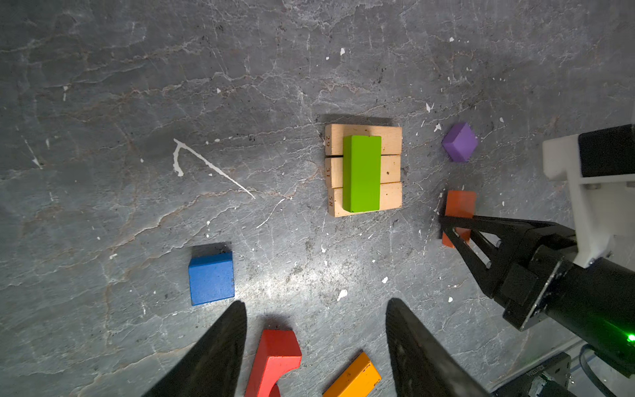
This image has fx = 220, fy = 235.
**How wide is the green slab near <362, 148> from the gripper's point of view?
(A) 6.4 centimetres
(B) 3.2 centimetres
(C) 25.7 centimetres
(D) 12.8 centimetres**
(B)

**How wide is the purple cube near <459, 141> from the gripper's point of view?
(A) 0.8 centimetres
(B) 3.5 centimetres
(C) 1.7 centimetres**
(B)

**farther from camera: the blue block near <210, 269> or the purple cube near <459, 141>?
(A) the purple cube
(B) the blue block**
(A)

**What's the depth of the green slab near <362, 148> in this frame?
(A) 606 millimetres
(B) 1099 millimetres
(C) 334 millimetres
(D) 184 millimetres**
(D)

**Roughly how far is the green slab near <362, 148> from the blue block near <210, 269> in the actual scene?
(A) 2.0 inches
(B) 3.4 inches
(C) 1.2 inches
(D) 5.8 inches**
(D)

